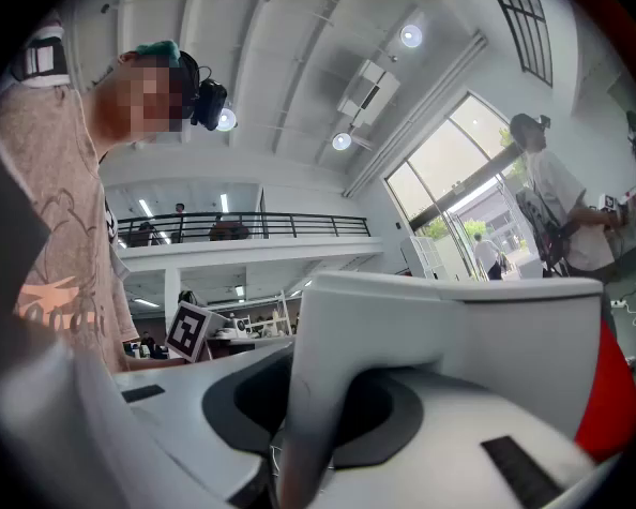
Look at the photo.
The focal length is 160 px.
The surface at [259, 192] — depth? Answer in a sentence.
Seen from the camera, the surface at [259, 192] lies at a depth of 3.78 metres.
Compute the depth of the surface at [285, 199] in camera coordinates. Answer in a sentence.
The z-distance from the camera to the surface at [285, 199] is 3.67 metres.
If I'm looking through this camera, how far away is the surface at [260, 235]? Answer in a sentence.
Seen from the camera, the surface at [260, 235] lies at a depth of 3.30 metres.
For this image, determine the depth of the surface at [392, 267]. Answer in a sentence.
The depth of the surface at [392, 267] is 3.70 metres.
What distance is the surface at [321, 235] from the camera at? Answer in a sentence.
The surface at [321, 235] lies at roughly 3.72 metres from the camera.
